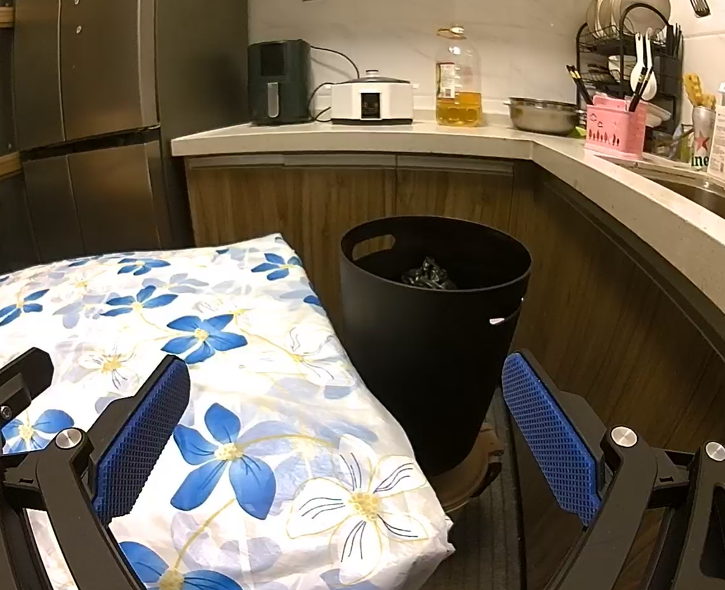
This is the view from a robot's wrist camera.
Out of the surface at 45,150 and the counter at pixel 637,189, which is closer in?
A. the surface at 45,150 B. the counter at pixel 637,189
B. the counter at pixel 637,189

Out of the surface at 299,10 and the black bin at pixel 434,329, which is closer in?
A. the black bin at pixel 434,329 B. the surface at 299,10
A. the black bin at pixel 434,329

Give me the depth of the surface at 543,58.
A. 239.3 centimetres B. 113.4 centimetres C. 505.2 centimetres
B. 113.4 centimetres

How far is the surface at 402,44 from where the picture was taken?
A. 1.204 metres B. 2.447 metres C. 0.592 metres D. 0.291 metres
A. 1.204 metres

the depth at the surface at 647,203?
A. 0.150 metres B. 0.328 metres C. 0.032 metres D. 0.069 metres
B. 0.328 metres

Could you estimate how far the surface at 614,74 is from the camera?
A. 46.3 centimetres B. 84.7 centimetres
B. 84.7 centimetres

